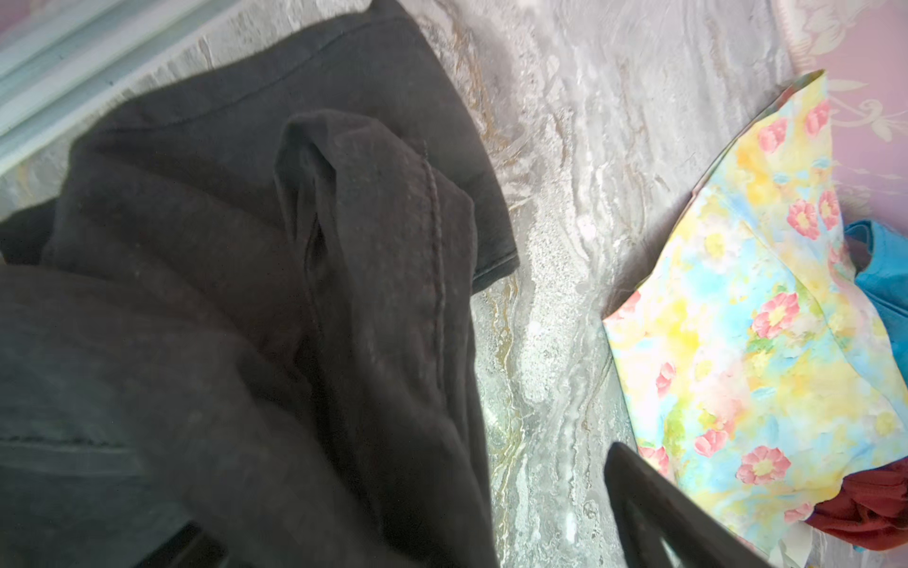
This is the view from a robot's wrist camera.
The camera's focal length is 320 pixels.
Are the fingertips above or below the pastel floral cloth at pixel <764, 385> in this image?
below
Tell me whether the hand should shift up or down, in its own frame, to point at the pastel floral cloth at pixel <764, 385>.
down
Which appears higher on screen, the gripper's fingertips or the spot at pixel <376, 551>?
the gripper's fingertips
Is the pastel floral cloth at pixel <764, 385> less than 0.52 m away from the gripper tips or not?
yes
